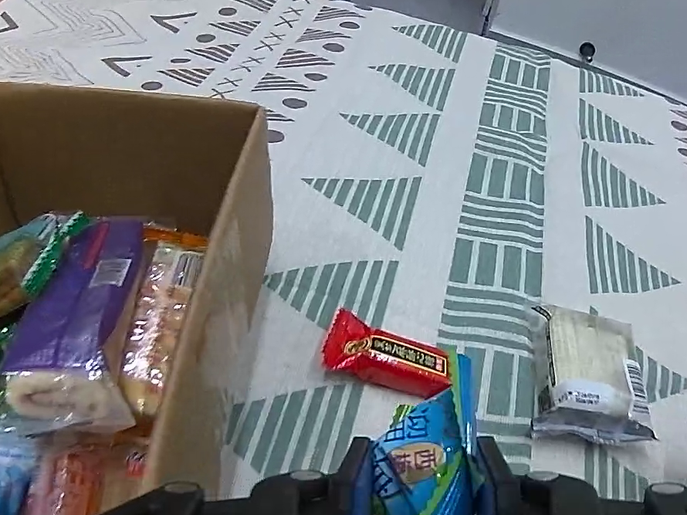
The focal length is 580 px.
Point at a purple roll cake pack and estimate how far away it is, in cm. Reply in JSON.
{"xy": [71, 323], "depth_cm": 19.4}
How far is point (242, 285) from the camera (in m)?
0.227
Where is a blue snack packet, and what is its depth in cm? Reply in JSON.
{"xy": [426, 469], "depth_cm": 12.8}
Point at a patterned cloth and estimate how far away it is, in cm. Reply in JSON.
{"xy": [508, 168], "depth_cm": 40.4}
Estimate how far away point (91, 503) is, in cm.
17.9
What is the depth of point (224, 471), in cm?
22.7
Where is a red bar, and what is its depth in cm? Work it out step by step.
Position in the image: (388, 354)
Edge pixels: (378, 385), (398, 335)
Size in the image = √((398 − 378)² + (385 − 335)²) = 54 px
Real size ≈ 2.6 cm
Distance = focal length × real size ÷ size in the image = 580 × 2.6 ÷ 54 = 27.9 cm
